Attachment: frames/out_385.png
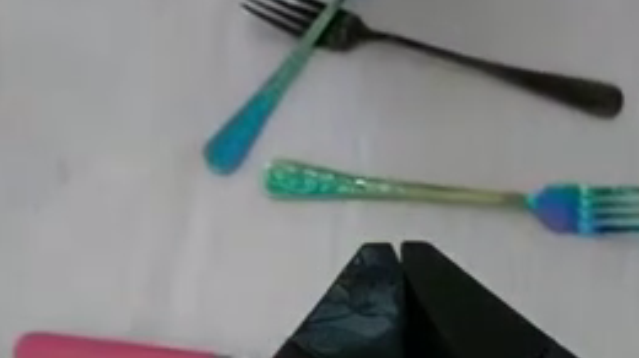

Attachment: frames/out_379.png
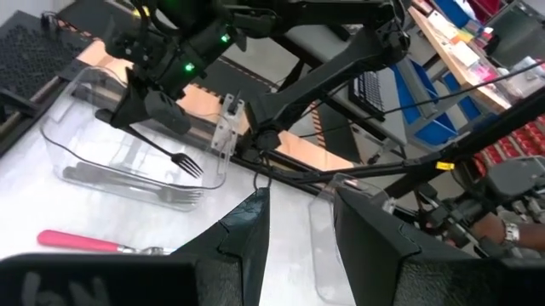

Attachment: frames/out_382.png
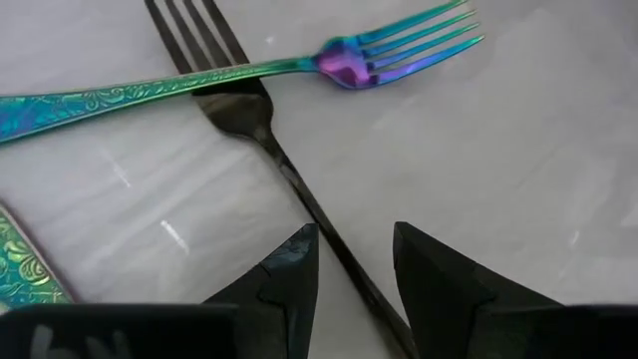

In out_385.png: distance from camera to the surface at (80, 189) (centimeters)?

It's roughly 41.0 centimeters from the lens.

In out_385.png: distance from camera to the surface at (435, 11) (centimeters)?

Roughly 43.9 centimeters from the viewpoint.

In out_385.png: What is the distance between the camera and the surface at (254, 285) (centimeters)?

The surface at (254, 285) sits about 39.8 centimeters away.

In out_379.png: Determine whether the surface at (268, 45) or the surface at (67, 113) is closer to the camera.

The surface at (67, 113) is closer.

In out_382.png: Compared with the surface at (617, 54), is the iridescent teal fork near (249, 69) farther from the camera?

no

